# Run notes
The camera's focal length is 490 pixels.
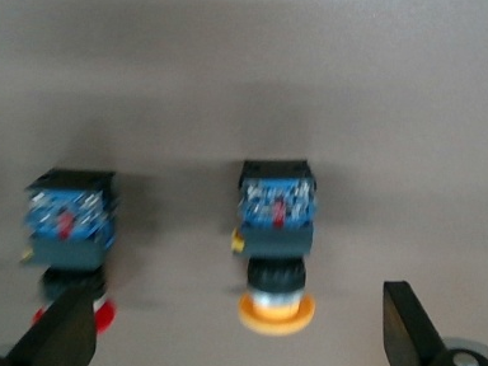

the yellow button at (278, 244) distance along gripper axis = 68 mm
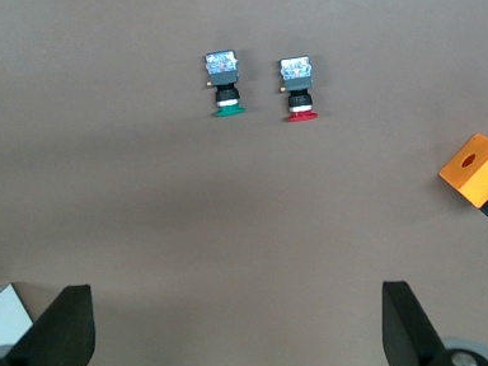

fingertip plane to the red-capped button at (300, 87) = 436 mm
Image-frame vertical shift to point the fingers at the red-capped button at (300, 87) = up
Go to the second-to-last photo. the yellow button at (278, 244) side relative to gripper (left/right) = right
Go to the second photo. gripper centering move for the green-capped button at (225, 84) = 41 mm left, 43 mm up
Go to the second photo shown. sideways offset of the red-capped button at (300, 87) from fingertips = 50 mm right
